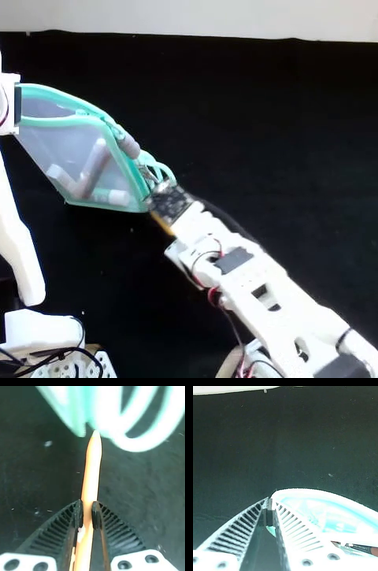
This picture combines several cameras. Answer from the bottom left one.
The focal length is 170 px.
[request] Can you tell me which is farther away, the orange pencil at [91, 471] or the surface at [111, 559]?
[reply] the orange pencil at [91, 471]
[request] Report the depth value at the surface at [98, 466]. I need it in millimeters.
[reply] 140 millimeters
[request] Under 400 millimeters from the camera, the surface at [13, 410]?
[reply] yes
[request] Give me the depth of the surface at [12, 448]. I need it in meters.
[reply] 0.152 meters
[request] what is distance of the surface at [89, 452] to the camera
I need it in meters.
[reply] 0.140 meters
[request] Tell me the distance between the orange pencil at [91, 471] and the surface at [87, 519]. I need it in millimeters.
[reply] 37 millimeters
